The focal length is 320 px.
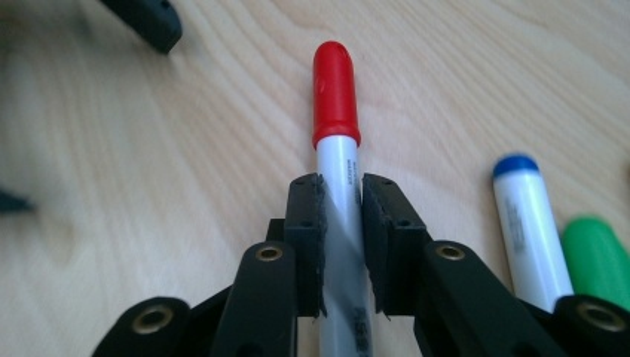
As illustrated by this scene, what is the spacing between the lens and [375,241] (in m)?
0.077

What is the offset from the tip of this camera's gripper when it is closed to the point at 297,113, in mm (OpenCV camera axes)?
(-16, -33, 20)

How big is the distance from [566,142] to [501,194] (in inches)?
1.90

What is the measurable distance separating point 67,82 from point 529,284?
0.612ft

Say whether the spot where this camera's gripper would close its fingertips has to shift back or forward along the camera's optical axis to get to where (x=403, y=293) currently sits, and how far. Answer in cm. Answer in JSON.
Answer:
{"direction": "back", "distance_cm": 4.1}

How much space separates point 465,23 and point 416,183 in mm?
94

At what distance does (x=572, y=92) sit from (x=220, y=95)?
0.154 metres

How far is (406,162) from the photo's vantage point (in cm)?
12.4

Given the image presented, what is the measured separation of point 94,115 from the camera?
0.128m

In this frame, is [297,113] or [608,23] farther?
[608,23]

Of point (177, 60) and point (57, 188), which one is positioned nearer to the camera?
point (57, 188)

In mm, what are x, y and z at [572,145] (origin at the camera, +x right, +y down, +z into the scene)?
(105, -14, 130)

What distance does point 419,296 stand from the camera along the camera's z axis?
2.71 inches

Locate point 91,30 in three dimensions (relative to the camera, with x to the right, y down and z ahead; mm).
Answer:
(-103, -68, 147)

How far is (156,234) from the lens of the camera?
10.9 centimetres

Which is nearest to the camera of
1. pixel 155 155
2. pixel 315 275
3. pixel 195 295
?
pixel 315 275

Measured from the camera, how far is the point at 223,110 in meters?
0.131

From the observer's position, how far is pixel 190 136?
0.126m

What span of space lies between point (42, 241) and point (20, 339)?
29 mm

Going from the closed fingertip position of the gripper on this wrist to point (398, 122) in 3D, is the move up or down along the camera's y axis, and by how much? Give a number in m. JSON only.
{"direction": "up", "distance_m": 0.029}

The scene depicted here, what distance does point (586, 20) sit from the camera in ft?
0.532

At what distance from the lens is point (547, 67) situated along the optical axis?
14.8 cm

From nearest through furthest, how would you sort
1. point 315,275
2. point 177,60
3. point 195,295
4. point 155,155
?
point 315,275 < point 195,295 < point 155,155 < point 177,60

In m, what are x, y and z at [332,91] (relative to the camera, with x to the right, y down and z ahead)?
(0.006, -0.027, 0.101)

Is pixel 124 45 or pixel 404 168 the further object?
pixel 124 45

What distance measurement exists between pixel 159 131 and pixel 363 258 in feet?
0.306

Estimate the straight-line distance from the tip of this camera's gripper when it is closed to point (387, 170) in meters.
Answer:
0.023
